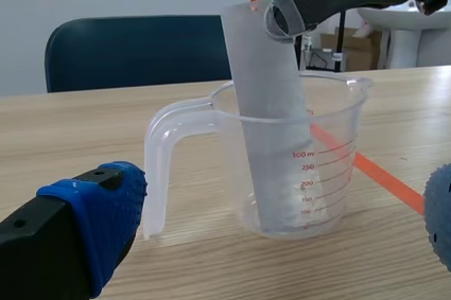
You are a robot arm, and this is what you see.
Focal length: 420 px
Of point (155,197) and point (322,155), point (322,155) is higher.
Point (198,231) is 0mm above the table.
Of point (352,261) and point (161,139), point (352,261) is lower.
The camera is 152mm above the table.
